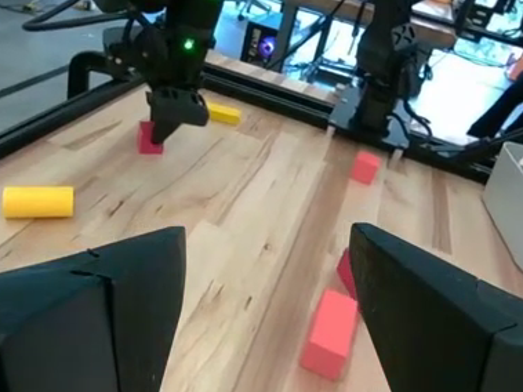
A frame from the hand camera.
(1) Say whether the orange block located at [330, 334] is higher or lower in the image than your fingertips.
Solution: lower
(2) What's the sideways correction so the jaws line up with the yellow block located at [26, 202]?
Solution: left 196 mm
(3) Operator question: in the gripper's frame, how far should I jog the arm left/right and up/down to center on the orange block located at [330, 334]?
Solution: right 70 mm, down 185 mm
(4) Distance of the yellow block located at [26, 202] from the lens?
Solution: 412 mm
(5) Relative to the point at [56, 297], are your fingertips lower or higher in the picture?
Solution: higher
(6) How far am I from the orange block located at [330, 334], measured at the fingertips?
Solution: 270 mm
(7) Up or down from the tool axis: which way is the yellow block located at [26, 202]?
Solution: down
